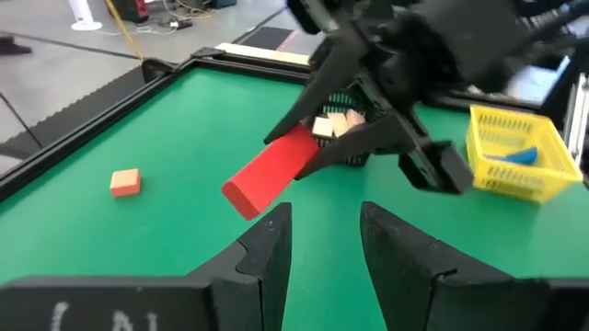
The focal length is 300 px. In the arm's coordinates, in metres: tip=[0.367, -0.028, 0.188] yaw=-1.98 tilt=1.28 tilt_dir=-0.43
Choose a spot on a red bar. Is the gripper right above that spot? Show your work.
Red bar: at (267, 176)
Spot straight below the gripper: below the picture
Gap right in the picture ≈ -0.025 m
Gap up in the picture ≈ 0.055 m
Picture right, in the arm's axes = (cos(yaw), sin(yaw)) = (cos(-1.98), sin(-1.98)) = (-0.398, -0.917)
Picture up, in the arm's axes = (-sin(yaw), cos(yaw)) = (0.917, -0.398)
Move = gap right * picture right + gap up * picture up = -0.025 * (-0.398, -0.917) + 0.055 * (0.917, -0.398) = (0.060, 0.001) m
Target = tip + move = (0.367, -0.028) + (0.060, 0.001) = (0.427, -0.027) m
Distance to move = sqrt(0.060^2 + 0.001^2) = 0.060 m
Lined up (within 0.02 m)? 0.060 >= 0.02, so no
